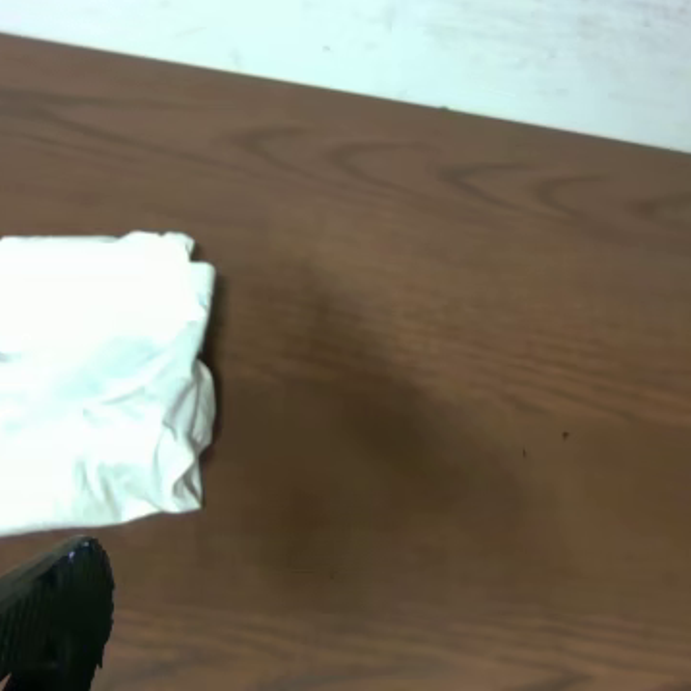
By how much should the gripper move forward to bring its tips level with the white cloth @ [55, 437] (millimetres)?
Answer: About 218 millimetres along the axis.
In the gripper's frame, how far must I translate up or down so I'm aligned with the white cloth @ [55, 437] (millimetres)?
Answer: It's 127 millimetres down in the gripper's frame.
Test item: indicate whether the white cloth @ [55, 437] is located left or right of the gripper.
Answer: Left for the white cloth @ [55, 437].
